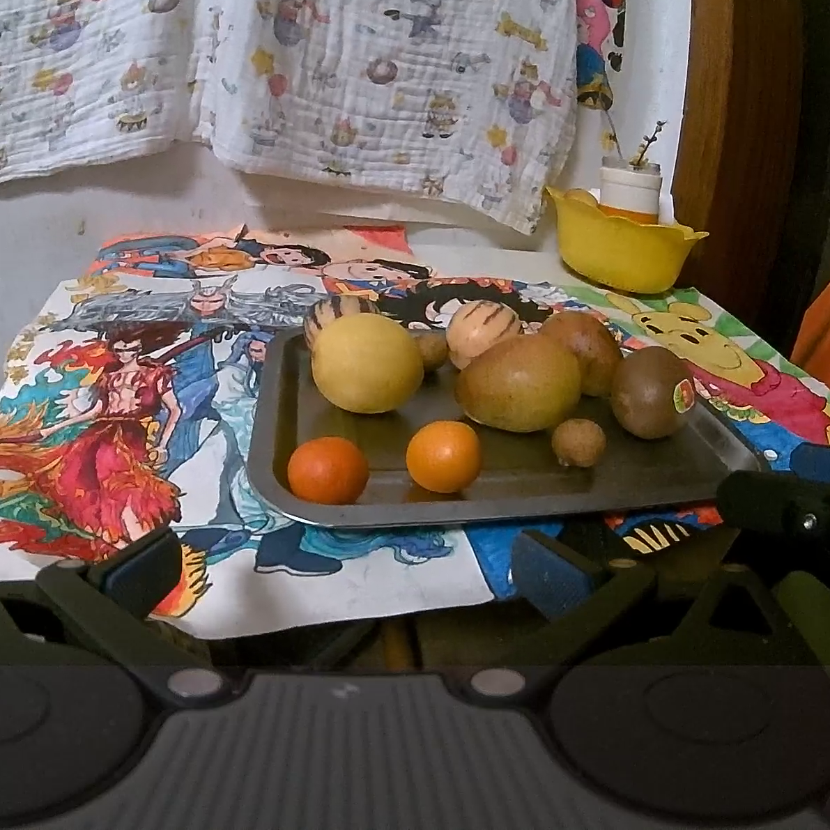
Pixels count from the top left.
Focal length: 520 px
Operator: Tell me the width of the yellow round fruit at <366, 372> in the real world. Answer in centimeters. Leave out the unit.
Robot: 6.1
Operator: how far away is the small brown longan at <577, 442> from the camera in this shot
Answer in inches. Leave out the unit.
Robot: 9.8
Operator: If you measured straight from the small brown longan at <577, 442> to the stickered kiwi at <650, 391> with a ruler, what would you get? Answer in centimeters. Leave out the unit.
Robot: 6.6
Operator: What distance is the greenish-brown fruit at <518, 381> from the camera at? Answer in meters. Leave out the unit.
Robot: 0.261
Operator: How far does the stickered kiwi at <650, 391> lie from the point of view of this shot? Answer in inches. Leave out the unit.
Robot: 10.4
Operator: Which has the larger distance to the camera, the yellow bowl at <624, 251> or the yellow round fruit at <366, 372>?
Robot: yellow bowl
